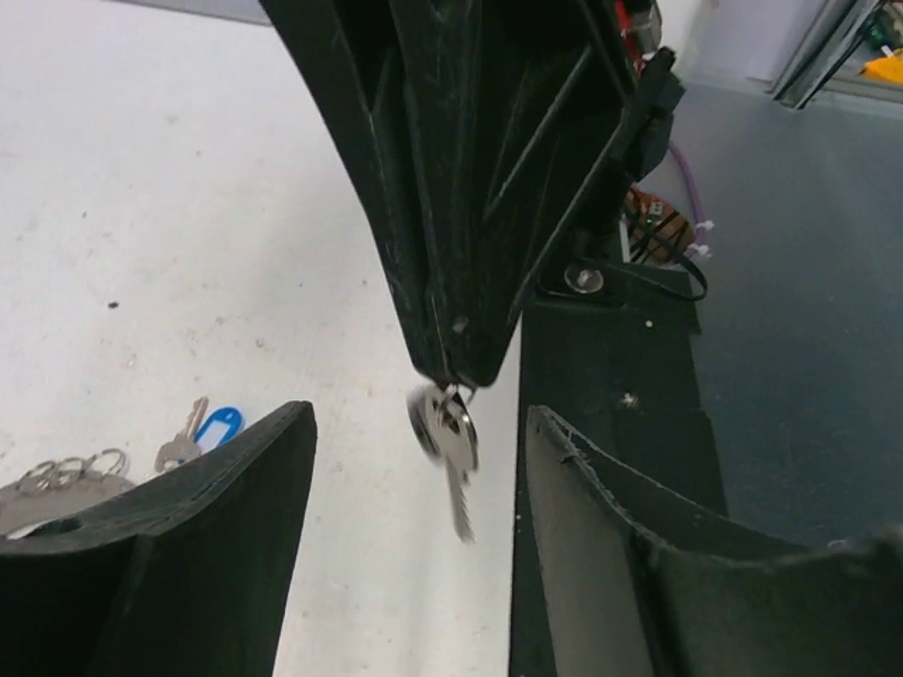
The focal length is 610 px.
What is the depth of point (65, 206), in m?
0.461
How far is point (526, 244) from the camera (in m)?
0.144
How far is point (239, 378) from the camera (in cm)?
39.1
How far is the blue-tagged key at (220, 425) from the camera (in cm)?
35.0
